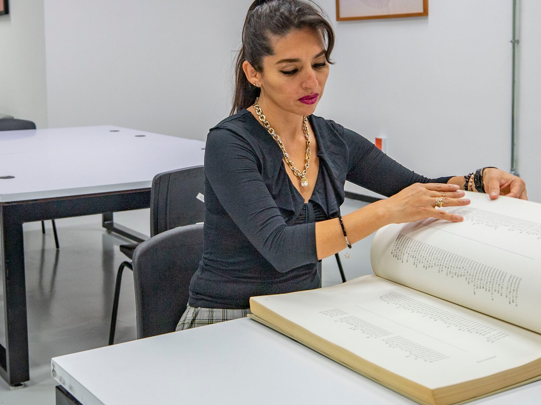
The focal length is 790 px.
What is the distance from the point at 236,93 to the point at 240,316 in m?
0.46

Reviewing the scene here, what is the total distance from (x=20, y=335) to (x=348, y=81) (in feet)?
12.2

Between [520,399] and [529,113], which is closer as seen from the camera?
[520,399]

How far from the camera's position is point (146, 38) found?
18.8ft

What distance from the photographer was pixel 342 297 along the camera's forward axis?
1243 millimetres

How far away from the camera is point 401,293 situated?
1.25m

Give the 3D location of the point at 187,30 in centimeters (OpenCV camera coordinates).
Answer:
(-64, -132, 591)

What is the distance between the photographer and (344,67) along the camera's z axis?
19.1 ft

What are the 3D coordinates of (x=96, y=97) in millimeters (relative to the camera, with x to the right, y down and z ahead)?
(-1248, -754, 5542)

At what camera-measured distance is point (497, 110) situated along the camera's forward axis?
4.75m

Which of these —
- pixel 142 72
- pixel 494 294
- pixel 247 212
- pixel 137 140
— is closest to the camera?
pixel 494 294

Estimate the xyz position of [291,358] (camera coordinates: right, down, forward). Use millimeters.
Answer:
(26, 202, 1072)

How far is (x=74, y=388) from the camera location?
100 cm

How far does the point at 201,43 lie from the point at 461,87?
6.84 ft

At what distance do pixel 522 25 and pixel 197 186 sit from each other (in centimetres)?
281

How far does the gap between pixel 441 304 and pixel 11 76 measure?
17.8ft

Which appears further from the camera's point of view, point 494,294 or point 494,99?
point 494,99

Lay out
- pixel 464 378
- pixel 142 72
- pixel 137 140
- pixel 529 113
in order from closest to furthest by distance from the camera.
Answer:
pixel 464 378
pixel 137 140
pixel 529 113
pixel 142 72

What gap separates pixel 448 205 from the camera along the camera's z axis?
1.26m

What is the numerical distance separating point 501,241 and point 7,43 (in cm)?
557

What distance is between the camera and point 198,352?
1.09m

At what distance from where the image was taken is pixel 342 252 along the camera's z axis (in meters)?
2.94
